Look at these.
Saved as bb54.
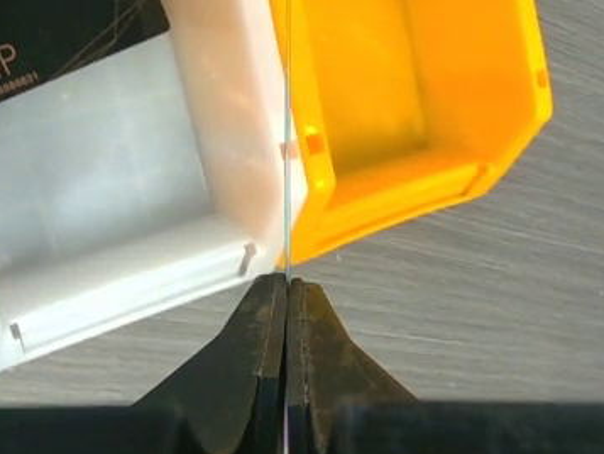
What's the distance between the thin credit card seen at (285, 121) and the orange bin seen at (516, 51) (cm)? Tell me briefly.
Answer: Best guess: 11.7 centimeters.
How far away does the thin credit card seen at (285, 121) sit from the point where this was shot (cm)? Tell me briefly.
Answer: Roughly 25.3 centimeters from the viewpoint.
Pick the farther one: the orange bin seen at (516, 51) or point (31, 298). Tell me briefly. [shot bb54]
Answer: My answer is the orange bin seen at (516, 51).
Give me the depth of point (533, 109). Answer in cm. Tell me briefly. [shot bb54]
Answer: Depth: 31.0 centimeters.
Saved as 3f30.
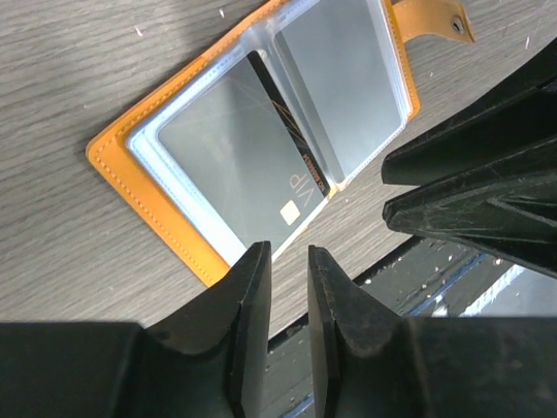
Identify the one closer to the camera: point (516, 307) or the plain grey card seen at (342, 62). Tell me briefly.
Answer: It's the plain grey card seen at (342, 62).
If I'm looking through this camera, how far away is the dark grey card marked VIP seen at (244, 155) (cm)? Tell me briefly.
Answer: Roughly 19.3 centimeters from the viewpoint.
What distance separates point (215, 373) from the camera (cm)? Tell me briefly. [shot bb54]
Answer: I'd estimate 9.4 centimeters.
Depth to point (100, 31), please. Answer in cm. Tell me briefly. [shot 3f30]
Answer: 15.3 centimeters from the camera.
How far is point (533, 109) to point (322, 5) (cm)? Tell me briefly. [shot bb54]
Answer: Estimated: 10.6 centimeters.
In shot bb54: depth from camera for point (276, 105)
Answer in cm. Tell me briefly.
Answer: Around 25.1 centimeters.
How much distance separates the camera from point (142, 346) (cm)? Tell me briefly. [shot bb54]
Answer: Approximately 32.3 centimeters.
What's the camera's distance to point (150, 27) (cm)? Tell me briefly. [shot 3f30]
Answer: 16.2 centimeters.
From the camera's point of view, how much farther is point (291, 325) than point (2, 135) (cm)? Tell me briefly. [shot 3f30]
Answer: My estimate is 12.0 centimeters.
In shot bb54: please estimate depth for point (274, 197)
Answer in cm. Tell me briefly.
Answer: Depth: 26.7 centimeters.
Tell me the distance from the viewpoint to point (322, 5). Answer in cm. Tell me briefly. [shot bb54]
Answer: 33.5 centimeters.
